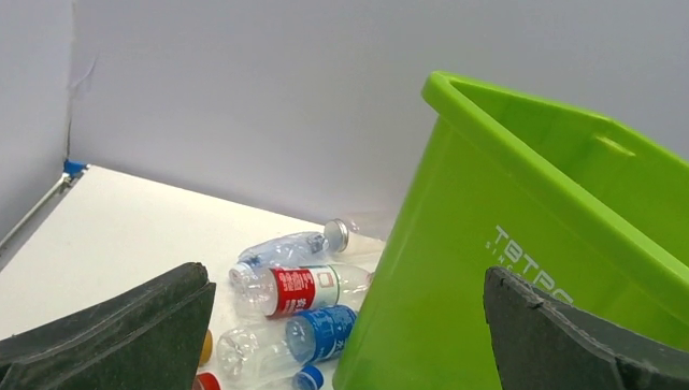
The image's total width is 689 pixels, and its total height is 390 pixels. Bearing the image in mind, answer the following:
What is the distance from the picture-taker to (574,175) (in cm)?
53.7

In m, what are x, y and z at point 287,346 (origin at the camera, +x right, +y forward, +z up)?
(-0.071, 0.575, -0.190)

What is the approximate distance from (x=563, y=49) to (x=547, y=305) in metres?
0.71

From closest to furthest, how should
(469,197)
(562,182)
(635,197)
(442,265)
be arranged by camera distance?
(562,182) → (469,197) → (442,265) → (635,197)

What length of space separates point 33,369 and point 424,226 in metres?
0.34

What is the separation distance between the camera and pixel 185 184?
31.31 inches

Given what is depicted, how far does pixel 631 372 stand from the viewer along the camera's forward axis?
6.6 cm

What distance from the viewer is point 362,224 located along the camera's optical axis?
793mm

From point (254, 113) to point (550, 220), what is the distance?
54.4 cm

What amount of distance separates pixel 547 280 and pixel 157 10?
61.5 cm

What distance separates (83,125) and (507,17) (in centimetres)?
66.0

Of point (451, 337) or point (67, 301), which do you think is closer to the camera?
point (451, 337)

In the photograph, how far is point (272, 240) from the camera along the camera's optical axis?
70.0 centimetres

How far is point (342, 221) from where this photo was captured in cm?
75.7

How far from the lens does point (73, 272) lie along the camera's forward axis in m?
0.57

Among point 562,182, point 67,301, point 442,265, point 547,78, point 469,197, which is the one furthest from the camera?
point 547,78

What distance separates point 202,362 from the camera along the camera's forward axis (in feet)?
1.64

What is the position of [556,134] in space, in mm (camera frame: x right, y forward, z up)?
(229, 496, 65)

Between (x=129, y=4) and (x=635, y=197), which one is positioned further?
(x=129, y=4)

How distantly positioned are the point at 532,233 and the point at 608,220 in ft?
0.19

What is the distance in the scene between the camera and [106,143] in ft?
2.47

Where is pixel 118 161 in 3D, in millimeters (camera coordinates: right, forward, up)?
(-367, 771, 53)

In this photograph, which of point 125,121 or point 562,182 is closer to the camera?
point 562,182
